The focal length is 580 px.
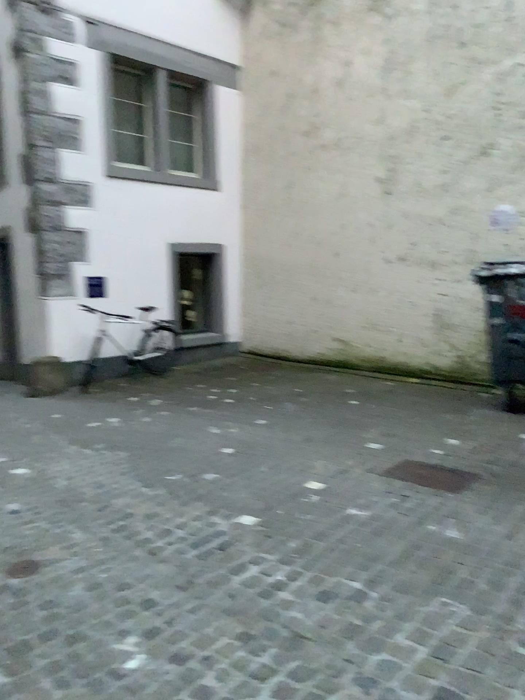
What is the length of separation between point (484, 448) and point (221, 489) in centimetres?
191

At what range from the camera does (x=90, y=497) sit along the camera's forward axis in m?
3.66

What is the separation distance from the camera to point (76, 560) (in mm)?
2834

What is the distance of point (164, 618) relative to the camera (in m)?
2.33

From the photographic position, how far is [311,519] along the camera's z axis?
125 inches

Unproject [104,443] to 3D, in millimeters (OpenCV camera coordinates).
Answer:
(-1316, 841, 4832)

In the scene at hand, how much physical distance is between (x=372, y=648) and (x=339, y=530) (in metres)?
0.91

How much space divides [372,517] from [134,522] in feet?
4.36

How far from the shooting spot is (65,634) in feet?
7.32

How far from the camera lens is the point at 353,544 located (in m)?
2.87

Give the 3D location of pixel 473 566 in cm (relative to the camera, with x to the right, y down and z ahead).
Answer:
(96, 101, 262)

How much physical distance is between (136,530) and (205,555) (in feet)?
1.66

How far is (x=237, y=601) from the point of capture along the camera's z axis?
244 cm

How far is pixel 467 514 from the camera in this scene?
3105mm

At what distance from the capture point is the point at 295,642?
2172 millimetres

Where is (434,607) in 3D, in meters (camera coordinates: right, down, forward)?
(0.70, 1.07, 2.34)
